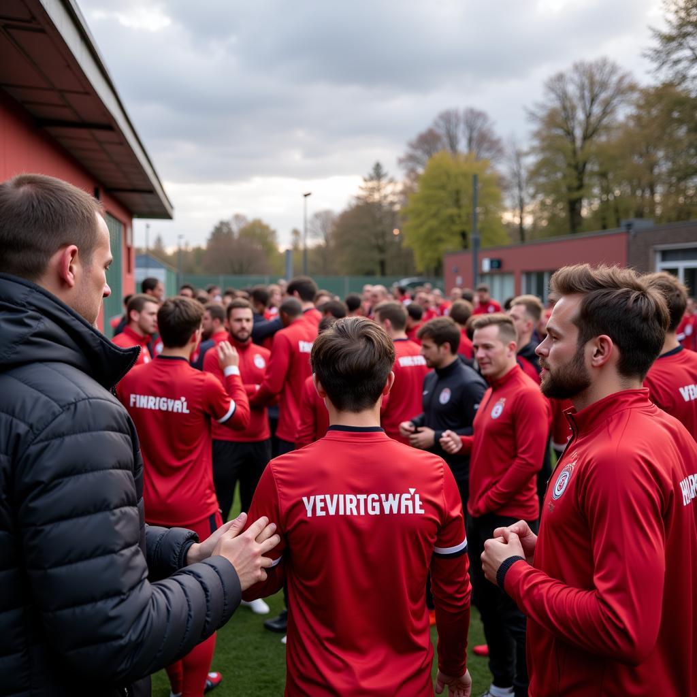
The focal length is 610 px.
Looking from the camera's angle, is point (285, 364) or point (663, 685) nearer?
point (663, 685)

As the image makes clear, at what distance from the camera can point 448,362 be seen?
16.5 ft

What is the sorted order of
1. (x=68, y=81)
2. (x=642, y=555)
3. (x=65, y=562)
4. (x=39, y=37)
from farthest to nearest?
(x=68, y=81)
(x=39, y=37)
(x=642, y=555)
(x=65, y=562)

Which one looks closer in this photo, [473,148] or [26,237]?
[26,237]

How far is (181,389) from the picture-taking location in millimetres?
3871

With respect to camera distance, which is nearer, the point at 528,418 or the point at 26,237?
the point at 26,237

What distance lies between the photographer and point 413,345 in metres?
5.89

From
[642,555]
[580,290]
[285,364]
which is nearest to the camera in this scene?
[642,555]

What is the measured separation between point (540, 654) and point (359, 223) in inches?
2415

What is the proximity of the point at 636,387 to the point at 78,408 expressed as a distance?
170cm

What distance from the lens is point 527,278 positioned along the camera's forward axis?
37906 mm

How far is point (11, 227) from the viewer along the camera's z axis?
156 centimetres

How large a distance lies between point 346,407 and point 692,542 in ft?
3.89

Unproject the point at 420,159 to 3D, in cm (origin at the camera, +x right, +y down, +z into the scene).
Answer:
(666, -1752, 5675)

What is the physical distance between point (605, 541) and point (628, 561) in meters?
0.08

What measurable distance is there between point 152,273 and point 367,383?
33797mm

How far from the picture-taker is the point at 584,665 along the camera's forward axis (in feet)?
6.17

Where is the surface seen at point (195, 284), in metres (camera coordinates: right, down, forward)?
(-12.01, -5.04, 47.91)

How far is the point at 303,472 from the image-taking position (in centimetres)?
208

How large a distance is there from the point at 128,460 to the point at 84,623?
1.21 feet

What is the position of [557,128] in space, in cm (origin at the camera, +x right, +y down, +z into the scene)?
(1426, -1506, 4184)

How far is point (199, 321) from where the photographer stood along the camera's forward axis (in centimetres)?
402

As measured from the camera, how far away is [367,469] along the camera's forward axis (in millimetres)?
2090
